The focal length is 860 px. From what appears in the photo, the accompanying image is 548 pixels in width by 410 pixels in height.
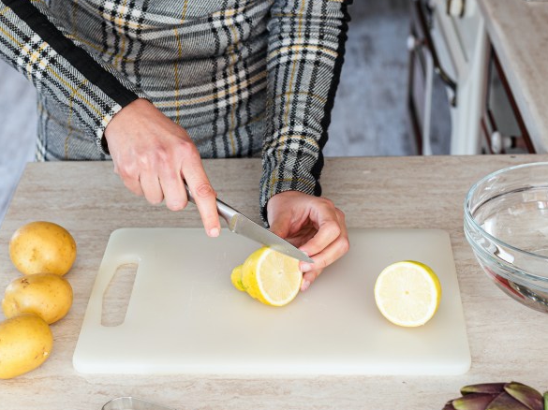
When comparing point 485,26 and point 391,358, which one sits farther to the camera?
point 485,26

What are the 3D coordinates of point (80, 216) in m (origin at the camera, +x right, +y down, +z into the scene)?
(-0.27, 0.02, 1.19)

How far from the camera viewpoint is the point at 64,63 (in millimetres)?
1077

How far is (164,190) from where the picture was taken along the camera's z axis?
1.00 m

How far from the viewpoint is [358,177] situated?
4.19 feet

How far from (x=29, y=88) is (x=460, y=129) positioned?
2161 mm

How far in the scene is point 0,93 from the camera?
3565 mm

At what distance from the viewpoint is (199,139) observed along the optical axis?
139cm

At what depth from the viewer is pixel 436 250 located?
1.10m

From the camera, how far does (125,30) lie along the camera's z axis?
4.25 feet

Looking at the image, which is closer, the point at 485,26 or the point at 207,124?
the point at 207,124

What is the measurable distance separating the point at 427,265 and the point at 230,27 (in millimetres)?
502

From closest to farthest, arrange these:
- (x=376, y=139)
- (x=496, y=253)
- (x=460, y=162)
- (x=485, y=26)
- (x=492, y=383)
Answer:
1. (x=492, y=383)
2. (x=496, y=253)
3. (x=460, y=162)
4. (x=485, y=26)
5. (x=376, y=139)

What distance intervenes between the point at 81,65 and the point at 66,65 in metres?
0.02

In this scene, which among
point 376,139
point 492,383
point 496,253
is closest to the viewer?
point 492,383

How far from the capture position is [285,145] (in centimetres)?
124

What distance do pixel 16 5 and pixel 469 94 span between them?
115 cm

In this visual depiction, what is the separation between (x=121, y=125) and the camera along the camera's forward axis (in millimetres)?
1040

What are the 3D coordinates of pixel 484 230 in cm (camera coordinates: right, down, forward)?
(25, 3, 101)

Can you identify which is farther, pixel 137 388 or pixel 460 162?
pixel 460 162

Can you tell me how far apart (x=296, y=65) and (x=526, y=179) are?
385 millimetres

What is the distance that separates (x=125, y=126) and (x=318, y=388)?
391 millimetres

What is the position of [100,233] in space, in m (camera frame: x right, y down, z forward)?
(-0.23, 0.04, 1.15)
